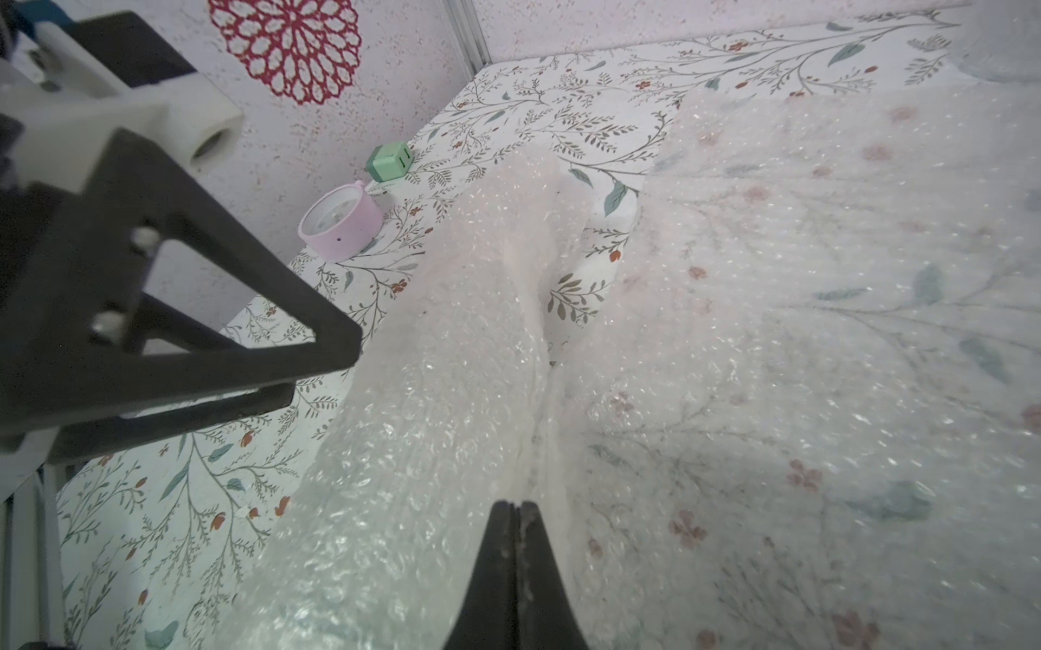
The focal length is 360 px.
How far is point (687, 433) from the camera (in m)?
0.185
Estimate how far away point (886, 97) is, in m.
0.262
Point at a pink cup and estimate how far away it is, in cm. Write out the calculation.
Pixel: (334, 215)
Edges: (312, 248), (371, 199)
Size in the image = sqrt((371 - 312)^2 + (248 - 199)^2) = 77 px
Real size: about 7.9 cm
Distance = focal length * real size / size in the image = 360 * 7.9 / 77 = 36.9 cm
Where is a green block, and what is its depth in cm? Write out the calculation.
Pixel: (388, 163)
Edges: (365, 167), (411, 155)
Size in the image = sqrt((411 - 365)^2 + (167 - 155)^2) = 48 px
Real size: about 5.8 cm
Distance = focal length * real size / size in the image = 360 * 5.8 / 48 = 43.5 cm
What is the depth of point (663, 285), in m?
0.239
